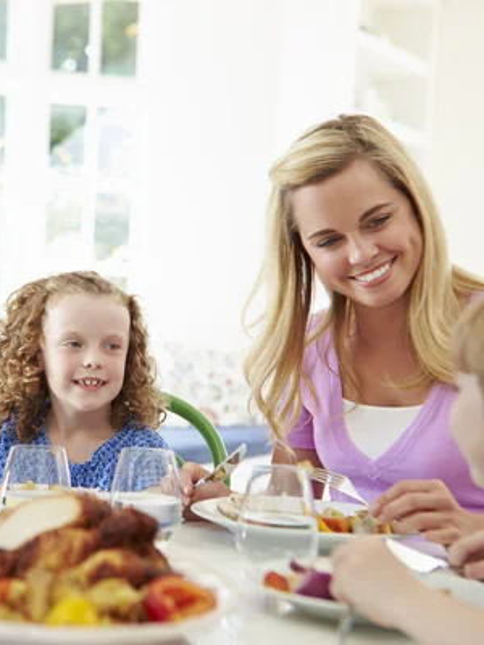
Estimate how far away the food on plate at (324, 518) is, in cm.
139.4
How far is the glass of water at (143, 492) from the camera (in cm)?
128.6
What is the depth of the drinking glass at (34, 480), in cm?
132.8
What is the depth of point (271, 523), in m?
1.105
